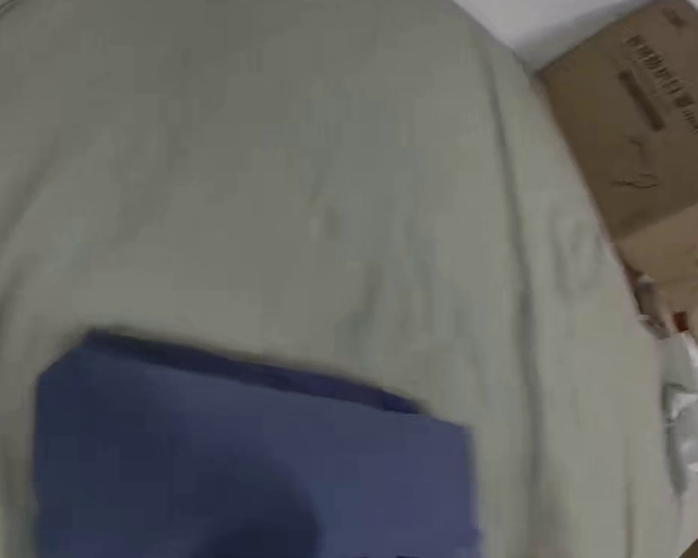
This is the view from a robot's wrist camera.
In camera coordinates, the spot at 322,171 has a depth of 28.8 cm.
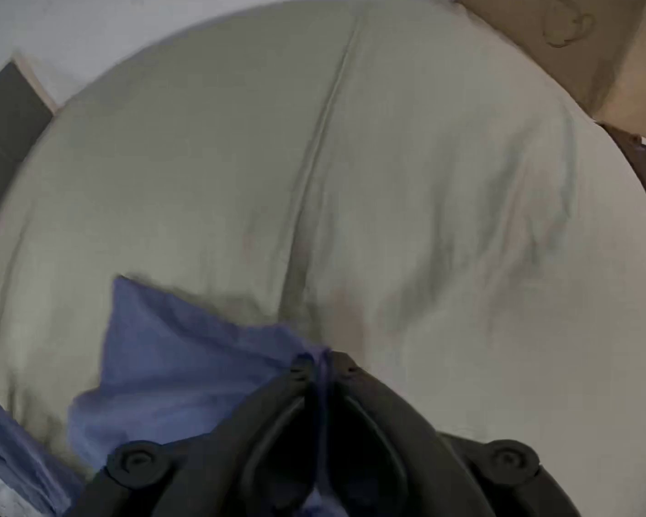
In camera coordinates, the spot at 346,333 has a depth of 14.3 cm.
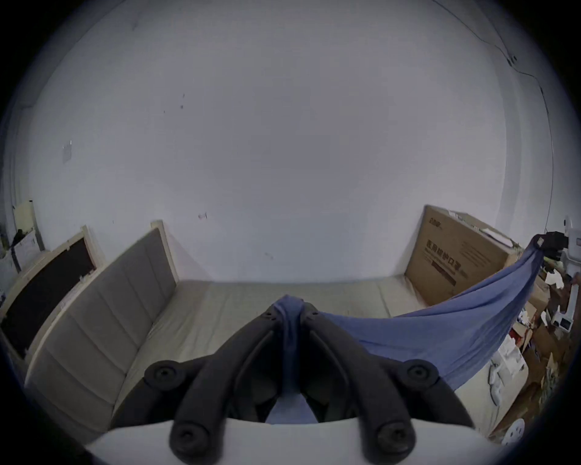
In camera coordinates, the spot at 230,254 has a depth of 88.6 cm.
